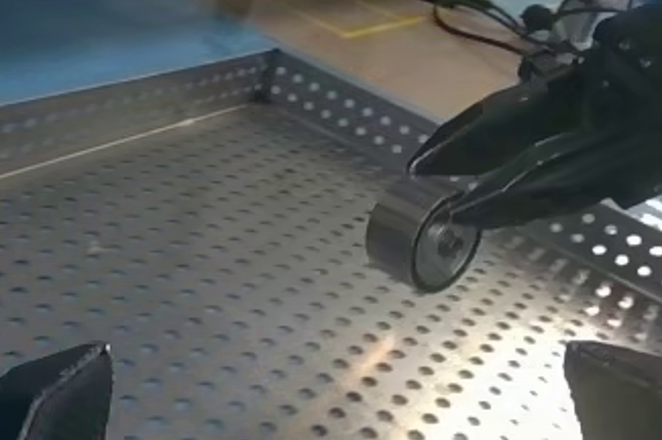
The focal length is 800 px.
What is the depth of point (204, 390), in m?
0.310
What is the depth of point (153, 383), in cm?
30.6
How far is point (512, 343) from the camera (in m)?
0.402
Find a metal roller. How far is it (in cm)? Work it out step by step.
Pixel: (420, 245)
Edge pixels: (399, 277), (447, 188)
Size in the image = √((447 − 399)² + (277 − 188)²) = 101 px
Physical size ≈ 3.1 cm
Depth = focal length × physical size / size in the image = 800 × 3.1 / 101 = 24.6 cm
